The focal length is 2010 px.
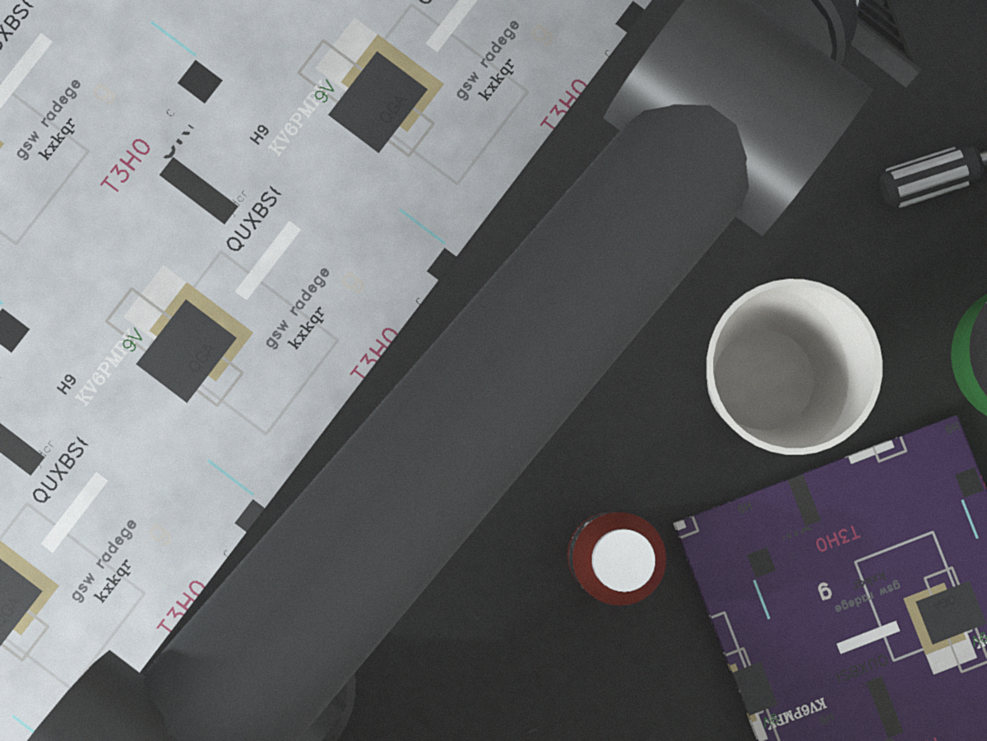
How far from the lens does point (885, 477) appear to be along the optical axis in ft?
3.506

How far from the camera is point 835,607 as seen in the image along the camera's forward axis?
41.88 inches

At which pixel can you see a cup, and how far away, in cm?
[794,366], 108.0 cm

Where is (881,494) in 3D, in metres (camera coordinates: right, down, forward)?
(0.206, 0.066, 1.068)

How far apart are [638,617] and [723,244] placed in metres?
0.206

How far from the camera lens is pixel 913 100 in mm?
1094

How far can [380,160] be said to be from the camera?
5.715 feet

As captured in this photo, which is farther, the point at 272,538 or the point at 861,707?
the point at 861,707

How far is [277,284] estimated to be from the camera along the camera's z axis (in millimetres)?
1734

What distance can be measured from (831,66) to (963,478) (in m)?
0.375

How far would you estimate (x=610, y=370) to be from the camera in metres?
1.083

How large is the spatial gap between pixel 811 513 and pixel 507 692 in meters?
0.188

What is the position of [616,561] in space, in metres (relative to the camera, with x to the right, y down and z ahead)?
(0.060, 0.093, 0.980)

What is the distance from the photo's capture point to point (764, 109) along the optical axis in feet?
2.439

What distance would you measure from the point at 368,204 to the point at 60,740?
1.137m

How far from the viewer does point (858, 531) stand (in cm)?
106.7

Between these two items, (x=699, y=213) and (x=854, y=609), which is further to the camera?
(x=854, y=609)

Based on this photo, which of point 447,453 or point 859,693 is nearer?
point 447,453
